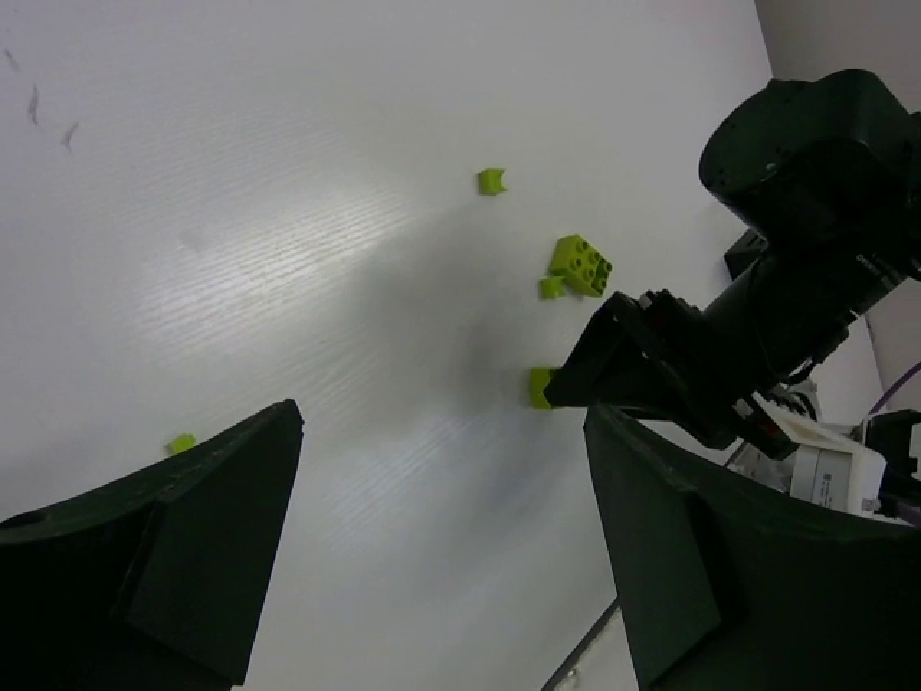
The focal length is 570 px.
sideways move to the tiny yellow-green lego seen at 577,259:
97 millimeters to the right
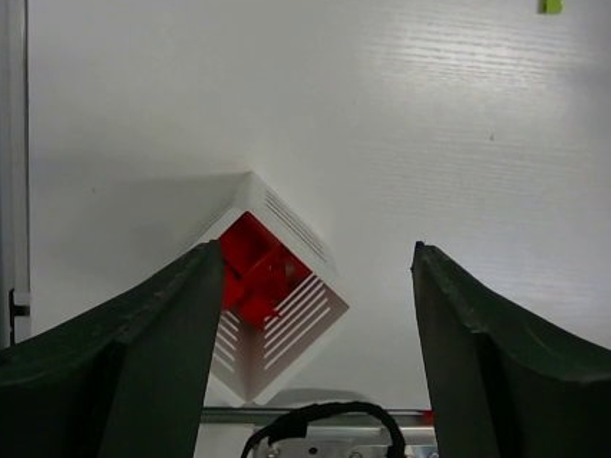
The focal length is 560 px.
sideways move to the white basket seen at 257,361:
41 millimeters to the left
